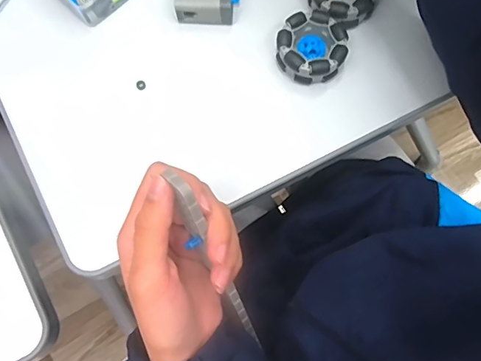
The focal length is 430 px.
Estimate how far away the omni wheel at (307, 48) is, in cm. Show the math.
Opposite edges: (312, 12), (312, 84)
True size ≈ 6.4 cm
Apparent size = 84 - 12 = 72 px
Distance = focal length × true size / apparent size = 430 × 6.4 / 72 = 38.2 cm
